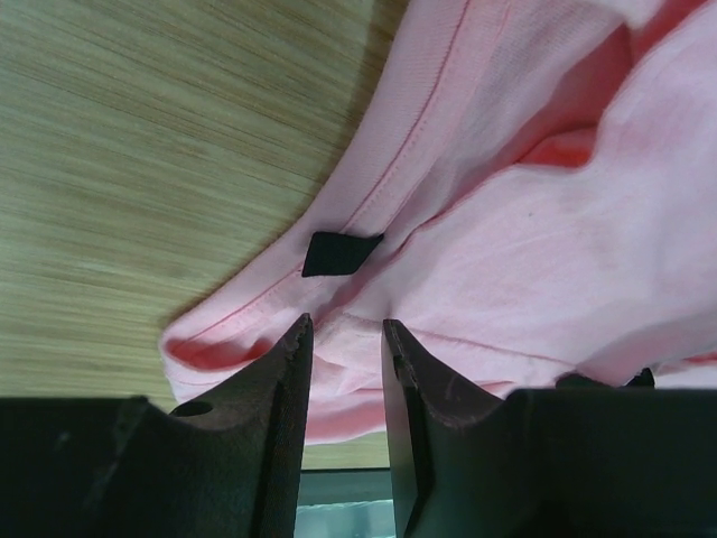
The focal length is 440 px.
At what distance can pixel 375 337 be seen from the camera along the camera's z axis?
0.159 m

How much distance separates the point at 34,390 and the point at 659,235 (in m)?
0.236

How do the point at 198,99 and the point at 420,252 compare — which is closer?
the point at 198,99

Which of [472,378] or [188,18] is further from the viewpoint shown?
[472,378]

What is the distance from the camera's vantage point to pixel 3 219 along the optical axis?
104mm

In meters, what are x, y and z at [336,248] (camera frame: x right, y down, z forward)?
(-0.006, -0.006, 0.122)

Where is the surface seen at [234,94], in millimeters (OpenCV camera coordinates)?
(-25, -36, 89)

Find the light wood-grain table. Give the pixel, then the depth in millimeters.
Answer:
(146, 145), 94 millimeters

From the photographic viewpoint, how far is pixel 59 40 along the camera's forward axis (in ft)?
0.248

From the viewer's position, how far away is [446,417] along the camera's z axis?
65 mm

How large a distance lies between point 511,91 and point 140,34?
0.073 meters

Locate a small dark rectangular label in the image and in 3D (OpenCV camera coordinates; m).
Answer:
(340, 253), at (-0.005, -0.005, 0.124)

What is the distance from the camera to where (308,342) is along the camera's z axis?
0.127 metres

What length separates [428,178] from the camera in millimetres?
110

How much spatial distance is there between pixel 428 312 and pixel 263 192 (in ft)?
0.245

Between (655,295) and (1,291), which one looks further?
(655,295)

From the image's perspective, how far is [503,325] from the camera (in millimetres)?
174

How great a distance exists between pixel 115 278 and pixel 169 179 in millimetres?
43

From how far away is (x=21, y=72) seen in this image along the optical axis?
7.9 centimetres

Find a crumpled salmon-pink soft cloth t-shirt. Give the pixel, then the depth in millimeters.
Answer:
[538,258], 140 millimeters
